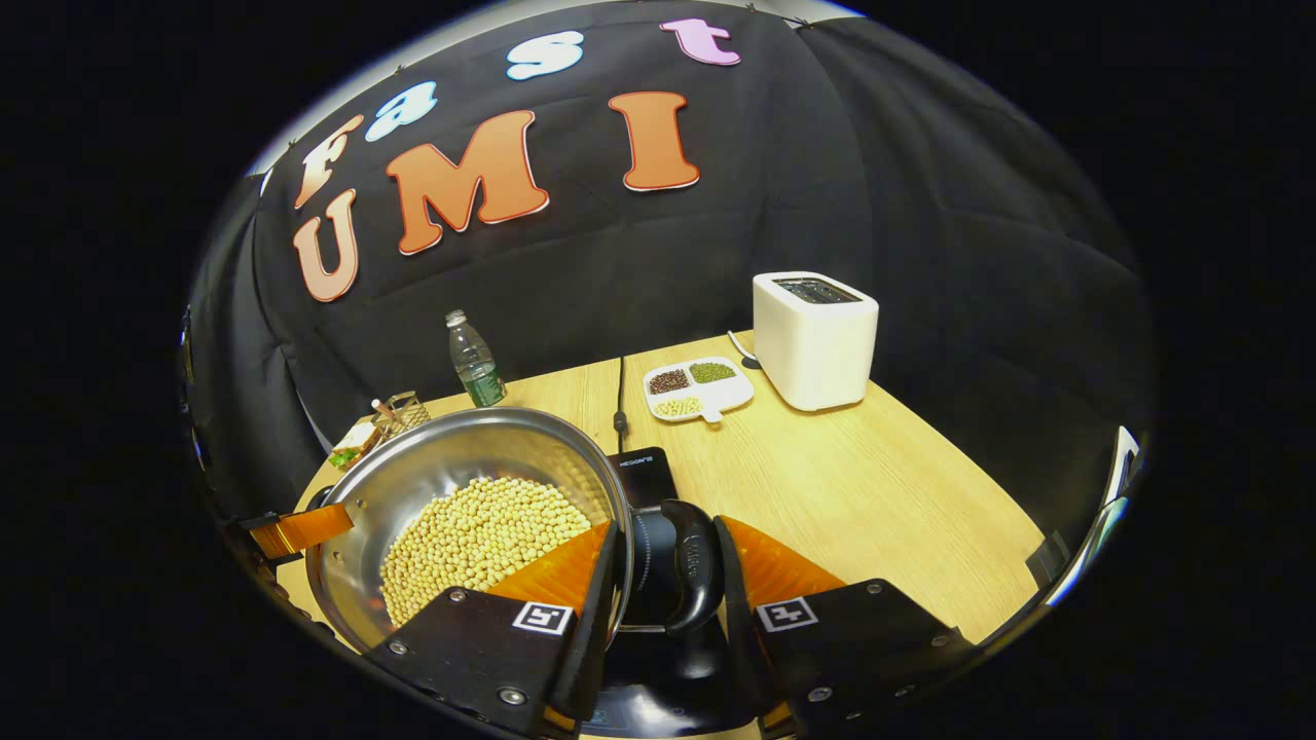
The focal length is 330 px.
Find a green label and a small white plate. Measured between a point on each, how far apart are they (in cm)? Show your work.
Green label: at (486, 389), depth ~ 46.0 cm
Small white plate: at (724, 394), depth ~ 47.3 cm
Offset in the image plane ~ 36.4 cm
Depth offset = 47.3 - 46.0 = 1.3 cm
Straight-line distance = sqrt(offset in the image plane**2 + depth offset**2) = sqrt(36.4**2 + 1.3**2) = 36.4 cm
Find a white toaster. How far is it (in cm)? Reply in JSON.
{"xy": [815, 317], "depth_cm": 33.1}
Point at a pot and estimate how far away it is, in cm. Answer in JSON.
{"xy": [500, 440], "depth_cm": 23.6}
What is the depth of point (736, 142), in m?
0.538
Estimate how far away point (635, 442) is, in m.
0.432
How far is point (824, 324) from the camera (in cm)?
33.1
